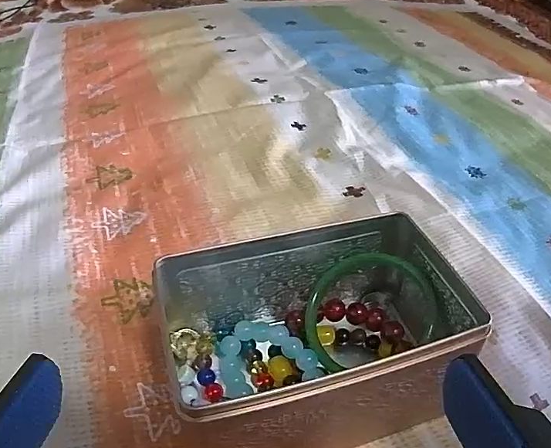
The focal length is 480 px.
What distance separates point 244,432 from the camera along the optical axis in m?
0.17

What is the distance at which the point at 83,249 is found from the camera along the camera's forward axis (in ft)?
1.03

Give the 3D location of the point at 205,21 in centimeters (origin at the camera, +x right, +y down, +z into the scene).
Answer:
(-11.3, -33.8, 73.5)

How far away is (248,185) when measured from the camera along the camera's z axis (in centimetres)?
38.7

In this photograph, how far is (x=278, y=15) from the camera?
0.78 metres

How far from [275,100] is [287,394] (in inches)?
15.46

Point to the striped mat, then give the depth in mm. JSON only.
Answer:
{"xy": [167, 152], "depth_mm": 421}

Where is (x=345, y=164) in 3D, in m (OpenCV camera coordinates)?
(0.062, -0.052, 0.417)

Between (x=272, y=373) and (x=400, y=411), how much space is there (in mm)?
74

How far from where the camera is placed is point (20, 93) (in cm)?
51.6

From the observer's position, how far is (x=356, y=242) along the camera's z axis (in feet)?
0.84

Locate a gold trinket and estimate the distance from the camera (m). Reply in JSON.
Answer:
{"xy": [186, 341], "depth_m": 0.253}

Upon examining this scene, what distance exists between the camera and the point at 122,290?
28.9cm

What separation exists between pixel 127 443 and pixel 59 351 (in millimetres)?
73

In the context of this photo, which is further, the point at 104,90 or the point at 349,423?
the point at 104,90

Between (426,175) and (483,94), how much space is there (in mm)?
250

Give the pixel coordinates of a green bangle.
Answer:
(371, 272)

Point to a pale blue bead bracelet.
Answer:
(274,336)

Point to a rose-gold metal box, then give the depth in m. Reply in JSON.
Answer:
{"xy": [305, 426], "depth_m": 0.184}

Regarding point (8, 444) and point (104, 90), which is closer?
point (8, 444)

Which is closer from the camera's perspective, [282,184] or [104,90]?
[282,184]

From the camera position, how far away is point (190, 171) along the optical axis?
1.316 feet
